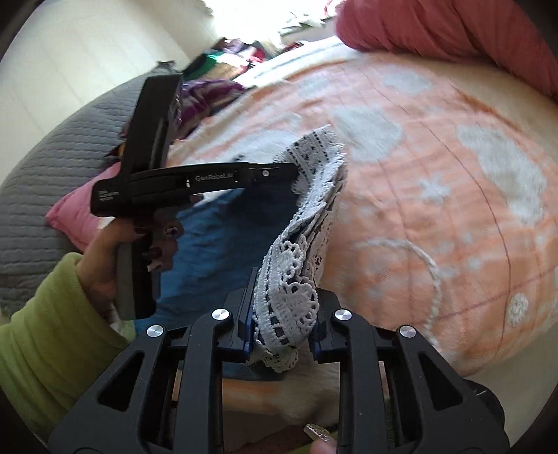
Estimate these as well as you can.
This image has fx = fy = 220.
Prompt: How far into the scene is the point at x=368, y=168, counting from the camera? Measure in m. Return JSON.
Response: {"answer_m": 0.211}

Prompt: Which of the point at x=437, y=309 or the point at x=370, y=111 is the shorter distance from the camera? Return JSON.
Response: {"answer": "point at x=437, y=309"}

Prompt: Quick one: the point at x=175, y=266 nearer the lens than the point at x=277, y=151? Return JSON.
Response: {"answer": true}

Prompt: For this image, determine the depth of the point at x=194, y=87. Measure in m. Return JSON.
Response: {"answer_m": 0.771}

